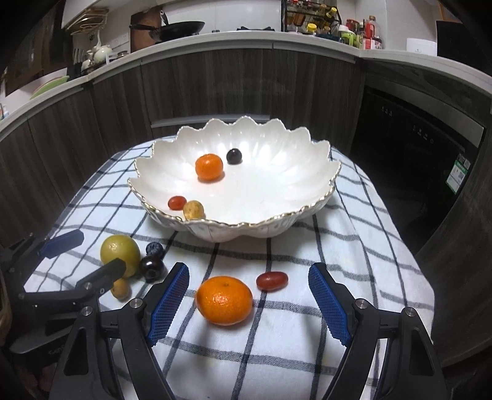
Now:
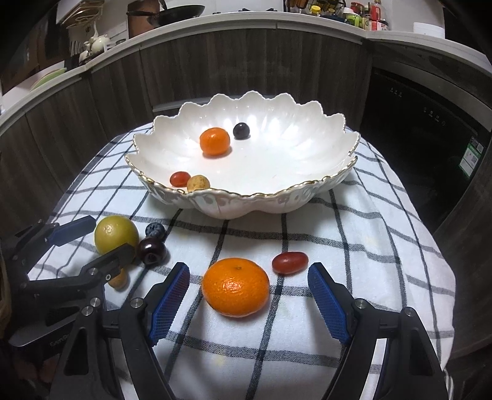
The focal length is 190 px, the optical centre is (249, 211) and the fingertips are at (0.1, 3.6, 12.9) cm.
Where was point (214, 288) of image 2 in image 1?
[206, 301]
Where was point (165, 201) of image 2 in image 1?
[164, 224]
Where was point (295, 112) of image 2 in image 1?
[285, 139]
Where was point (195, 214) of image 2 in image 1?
[189, 236]
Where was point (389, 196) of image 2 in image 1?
[370, 218]
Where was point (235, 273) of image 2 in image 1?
[223, 288]
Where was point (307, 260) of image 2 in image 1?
[287, 279]
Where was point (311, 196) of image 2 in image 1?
[290, 224]
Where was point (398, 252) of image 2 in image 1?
[374, 271]
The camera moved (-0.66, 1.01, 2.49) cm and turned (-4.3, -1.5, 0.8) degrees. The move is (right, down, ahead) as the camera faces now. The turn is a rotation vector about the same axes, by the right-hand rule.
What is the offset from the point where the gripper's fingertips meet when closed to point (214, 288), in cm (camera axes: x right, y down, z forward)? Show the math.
In image 1: (206, 301)
Lens distortion: too large to triangulate
Depth by eye ~ 11.2 cm
Right of the camera ~ -2.2 cm
Down from the camera ~ 4.9 cm
Offset = (right, down, depth) - fingertips = (-2.2, 4.9, 11.2) - (0.1, 3.6, 12.9) = (-2.3, 1.3, -1.7) cm
Between the fingers? maybe
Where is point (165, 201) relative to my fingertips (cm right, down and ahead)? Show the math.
In image 1: (164, 224)
Lens distortion: too large to triangulate
Depth by eye ~ 15.7 cm
Right of the camera ~ -7.4 cm
Down from the camera ~ -0.9 cm
Offset = (right, down, depth) - fingertips = (-7.4, -0.9, 15.7) - (0.1, 3.6, 12.9) = (-7.5, -4.5, 2.8) cm
Between the fingers? no
